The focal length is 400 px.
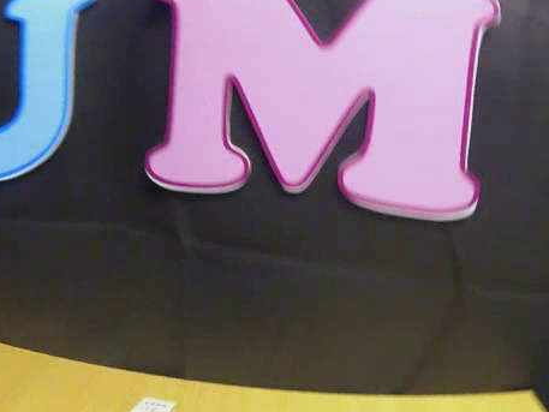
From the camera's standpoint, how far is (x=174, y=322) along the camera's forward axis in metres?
0.45

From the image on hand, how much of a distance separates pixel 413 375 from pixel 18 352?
2.077ft

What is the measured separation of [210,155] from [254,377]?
0.34 m

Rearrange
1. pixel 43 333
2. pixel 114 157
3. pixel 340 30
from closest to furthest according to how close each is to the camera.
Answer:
pixel 340 30 < pixel 114 157 < pixel 43 333

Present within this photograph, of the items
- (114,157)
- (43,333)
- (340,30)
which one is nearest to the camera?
(340,30)

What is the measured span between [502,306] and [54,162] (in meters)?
0.58

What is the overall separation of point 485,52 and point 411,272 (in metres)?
0.29

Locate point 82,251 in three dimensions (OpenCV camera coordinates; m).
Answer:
(-0.237, 0.056, 0.429)

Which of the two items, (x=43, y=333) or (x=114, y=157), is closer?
(x=114, y=157)

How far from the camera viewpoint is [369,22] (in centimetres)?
33.6

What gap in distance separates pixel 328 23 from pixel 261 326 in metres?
0.39

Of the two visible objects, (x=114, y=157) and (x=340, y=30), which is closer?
(x=340, y=30)

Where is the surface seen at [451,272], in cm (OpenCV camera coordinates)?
(20.4, 7.7, 40.2)

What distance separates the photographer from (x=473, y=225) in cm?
38.4

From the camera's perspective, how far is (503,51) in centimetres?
33.3

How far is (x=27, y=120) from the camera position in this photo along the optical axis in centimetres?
37.9

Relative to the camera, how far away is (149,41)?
0.36 metres

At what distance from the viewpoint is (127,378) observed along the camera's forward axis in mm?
480

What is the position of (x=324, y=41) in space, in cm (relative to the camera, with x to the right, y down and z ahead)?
(5.1, -18.5, 34.3)

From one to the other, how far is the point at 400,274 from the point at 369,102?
0.694 ft

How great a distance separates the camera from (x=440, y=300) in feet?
1.35

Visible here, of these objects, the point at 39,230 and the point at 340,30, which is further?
the point at 39,230

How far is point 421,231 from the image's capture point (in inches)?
15.43
